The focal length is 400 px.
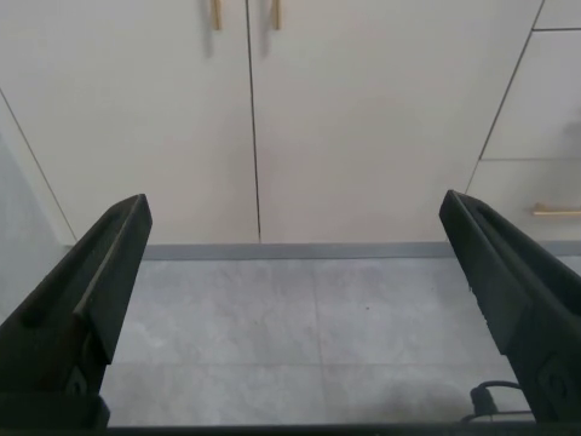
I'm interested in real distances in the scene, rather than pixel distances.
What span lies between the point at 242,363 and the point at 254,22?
653mm

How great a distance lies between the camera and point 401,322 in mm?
909

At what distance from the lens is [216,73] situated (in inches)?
24.95

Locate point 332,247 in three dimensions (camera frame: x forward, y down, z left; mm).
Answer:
(1021, 77, -107)

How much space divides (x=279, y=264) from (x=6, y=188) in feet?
2.042

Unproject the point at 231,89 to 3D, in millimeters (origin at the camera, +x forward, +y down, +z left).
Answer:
(653, -214, 98)

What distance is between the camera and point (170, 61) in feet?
2.018

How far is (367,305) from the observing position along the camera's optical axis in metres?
0.941

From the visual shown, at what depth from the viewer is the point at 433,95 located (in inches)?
26.78

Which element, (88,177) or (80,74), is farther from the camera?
(88,177)

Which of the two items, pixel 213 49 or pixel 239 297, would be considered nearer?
pixel 213 49

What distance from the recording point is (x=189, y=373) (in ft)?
2.663

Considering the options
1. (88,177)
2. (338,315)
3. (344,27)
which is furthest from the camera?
(338,315)

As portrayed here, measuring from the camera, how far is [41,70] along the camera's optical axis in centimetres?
61.1

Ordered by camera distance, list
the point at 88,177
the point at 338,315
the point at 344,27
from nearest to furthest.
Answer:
1. the point at 344,27
2. the point at 88,177
3. the point at 338,315

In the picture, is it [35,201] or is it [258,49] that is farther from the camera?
[35,201]

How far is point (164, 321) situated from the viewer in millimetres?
900

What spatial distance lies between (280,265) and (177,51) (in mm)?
589

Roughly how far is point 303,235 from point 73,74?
1.813 feet

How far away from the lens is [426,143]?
74.7 centimetres

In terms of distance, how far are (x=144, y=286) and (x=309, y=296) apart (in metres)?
0.413

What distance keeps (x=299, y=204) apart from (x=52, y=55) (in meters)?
0.515

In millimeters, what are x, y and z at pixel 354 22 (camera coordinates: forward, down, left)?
(591, -290, -94)
